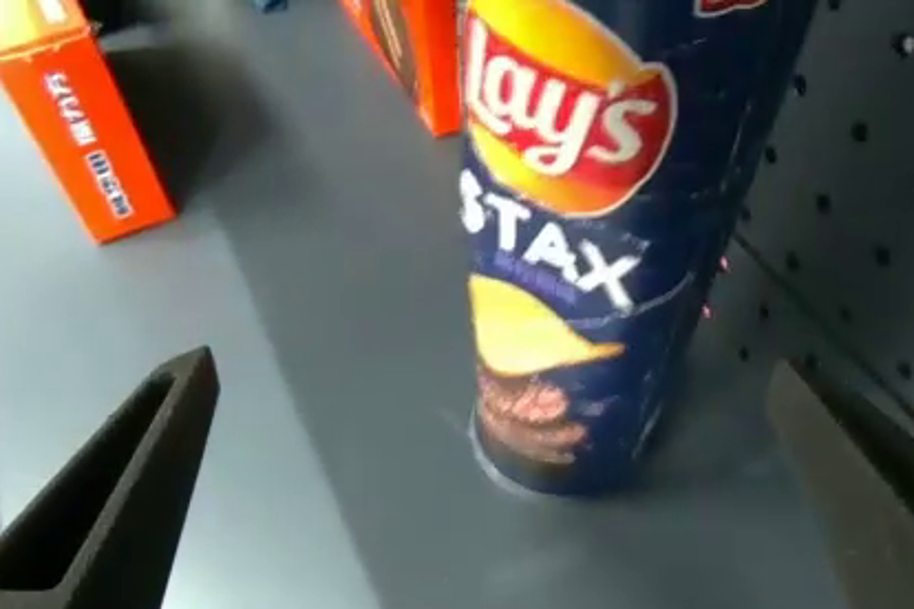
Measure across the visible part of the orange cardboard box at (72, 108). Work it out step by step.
Actual size ≈ 4.0 cm
Edge pixels: (30, 130), (117, 87)
Size in the image = √((117 − 30)² + (130 − 87)²) = 97 px
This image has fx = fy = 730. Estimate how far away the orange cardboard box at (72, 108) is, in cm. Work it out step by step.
Depth = focal length × actual size / size in the image = 730 × 4.0 / 97 = 30.1 cm
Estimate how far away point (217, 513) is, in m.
0.287
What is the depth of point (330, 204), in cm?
38.3
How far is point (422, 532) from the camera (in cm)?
28.0
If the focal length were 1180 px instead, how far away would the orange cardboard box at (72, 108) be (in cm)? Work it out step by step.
Depth = focal length × actual size / size in the image = 1180 × 4.0 / 97 = 48.7 cm
